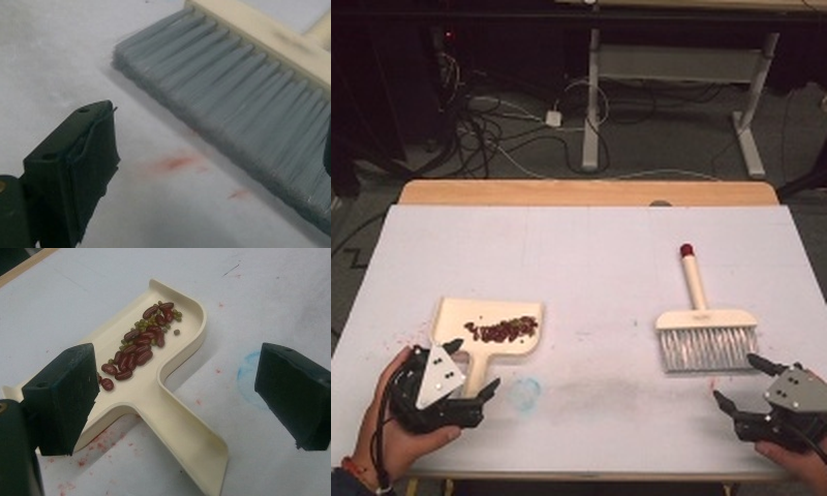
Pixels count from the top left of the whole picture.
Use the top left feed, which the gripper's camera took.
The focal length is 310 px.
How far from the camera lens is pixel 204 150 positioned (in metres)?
0.15

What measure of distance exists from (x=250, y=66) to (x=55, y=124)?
0.350ft

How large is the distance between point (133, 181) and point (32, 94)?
6.8 centimetres

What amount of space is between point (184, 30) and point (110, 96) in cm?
6.0

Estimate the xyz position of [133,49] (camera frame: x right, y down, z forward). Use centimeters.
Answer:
(-1.7, -4.0, 16.7)

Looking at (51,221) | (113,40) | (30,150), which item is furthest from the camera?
(113,40)

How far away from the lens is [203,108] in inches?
5.95

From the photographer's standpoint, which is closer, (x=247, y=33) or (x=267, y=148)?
(x=267, y=148)

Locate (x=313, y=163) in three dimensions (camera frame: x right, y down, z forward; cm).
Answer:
(6.9, 1.8, 13.9)

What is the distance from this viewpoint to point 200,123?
151 millimetres

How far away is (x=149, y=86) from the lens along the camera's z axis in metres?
0.16

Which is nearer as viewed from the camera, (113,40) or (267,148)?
(267,148)

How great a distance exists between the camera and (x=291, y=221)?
135 millimetres

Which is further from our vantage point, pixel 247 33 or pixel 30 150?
pixel 247 33

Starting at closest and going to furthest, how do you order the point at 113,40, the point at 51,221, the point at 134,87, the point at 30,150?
the point at 51,221, the point at 30,150, the point at 134,87, the point at 113,40

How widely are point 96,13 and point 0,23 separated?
56mm

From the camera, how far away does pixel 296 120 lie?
0.15m

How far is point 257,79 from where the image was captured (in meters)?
0.17

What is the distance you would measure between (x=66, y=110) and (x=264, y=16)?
0.14 meters

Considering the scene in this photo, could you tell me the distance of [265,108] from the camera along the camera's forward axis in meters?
0.15

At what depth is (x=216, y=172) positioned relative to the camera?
0.14 meters

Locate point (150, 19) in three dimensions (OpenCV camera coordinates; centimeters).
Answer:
(-1.0, -7.3, 21.4)

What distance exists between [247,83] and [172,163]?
0.06 m
